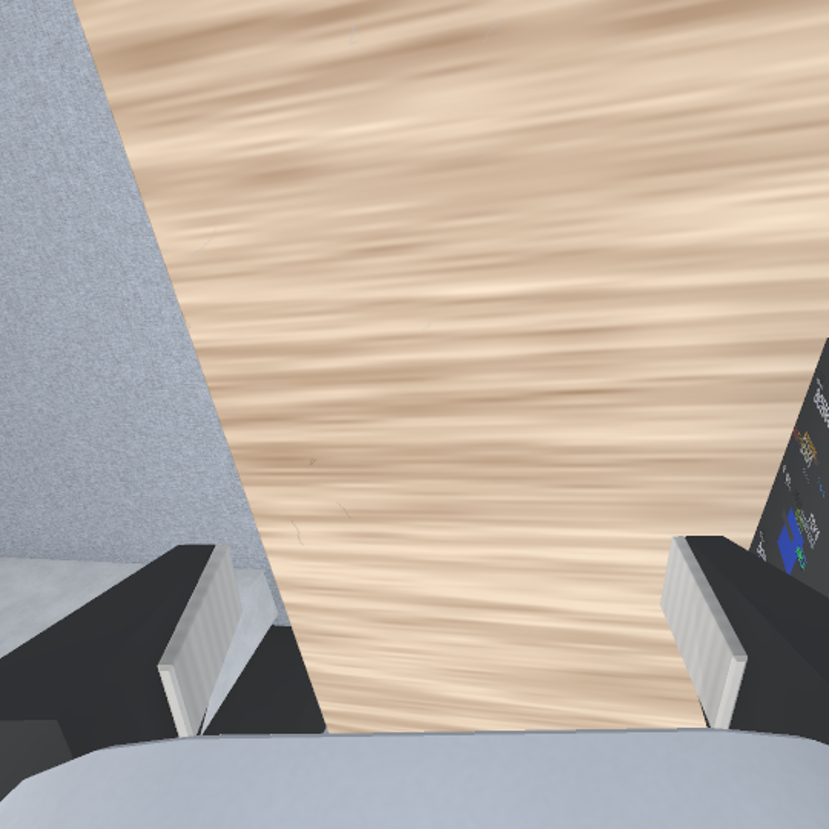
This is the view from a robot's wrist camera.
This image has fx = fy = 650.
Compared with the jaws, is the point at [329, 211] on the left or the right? left
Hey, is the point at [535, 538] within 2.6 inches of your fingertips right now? no
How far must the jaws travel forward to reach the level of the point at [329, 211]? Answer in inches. 4.9
